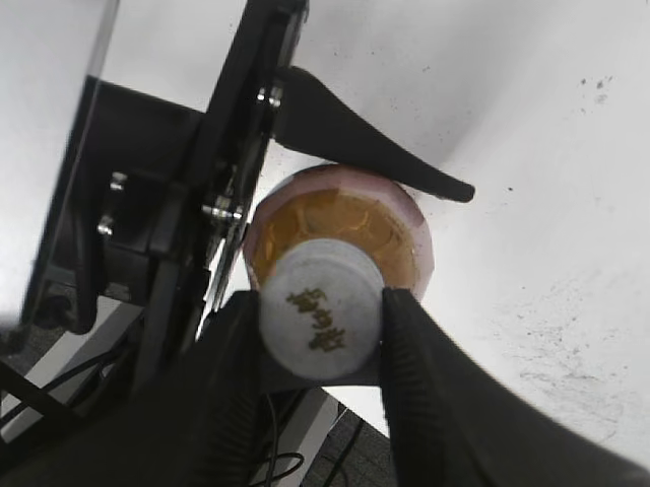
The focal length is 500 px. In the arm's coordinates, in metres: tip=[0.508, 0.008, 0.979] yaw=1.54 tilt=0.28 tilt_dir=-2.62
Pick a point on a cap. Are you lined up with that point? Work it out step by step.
Cap: pixel (320, 320)
Going straight down, the gripper lands at: (322, 329)
Error right in the picture ≈ 0.001 m
Error up in the picture ≈ 0.008 m
Picture right, in the arm's axes = (cos(yaw), sin(yaw)) = (cos(1.54), sin(1.54)) = (0.031, 1.000)
Picture up, in the arm's axes = (-sin(yaw), cos(yaw)) = (-1.000, 0.031)
Move = error right × picture right + error up × picture up = 0.001 × (0.031, 1.000) + 0.008 × (-1.000, 0.031) = (-0.008, 0.001) m
Goal = tip + move = (0.508, 0.008) + (-0.008, 0.001) = (0.500, 0.009) m
Distance to move = √((-0.008)² + 0.001²) = 0.008 m
Lined up (within 0.02 m)? 0.008 < 0.02, so yes
